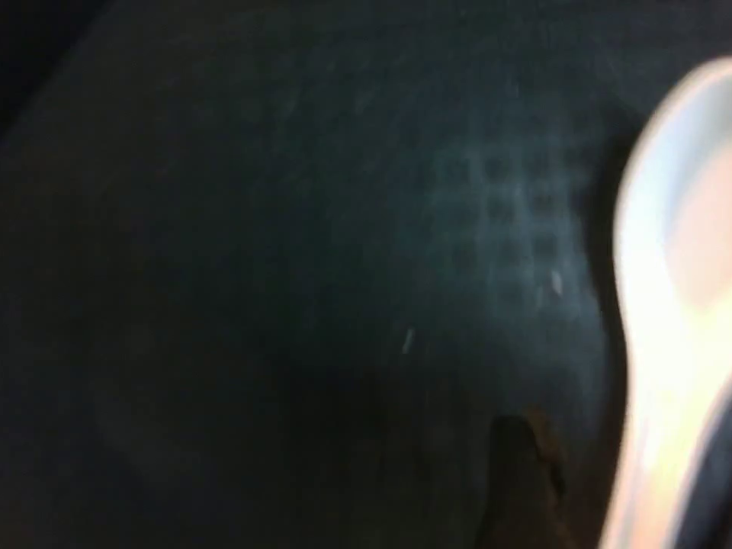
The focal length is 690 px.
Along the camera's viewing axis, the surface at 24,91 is 19.9 centimetres out.
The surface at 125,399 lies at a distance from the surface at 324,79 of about 10.6 centimetres.
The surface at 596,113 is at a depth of 19.3 centimetres.
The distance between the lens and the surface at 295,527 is 18.9 centimetres.
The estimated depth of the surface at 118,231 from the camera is 20.0 centimetres.
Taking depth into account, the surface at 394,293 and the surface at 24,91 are 11.7 centimetres apart.
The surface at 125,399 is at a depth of 19.5 centimetres.
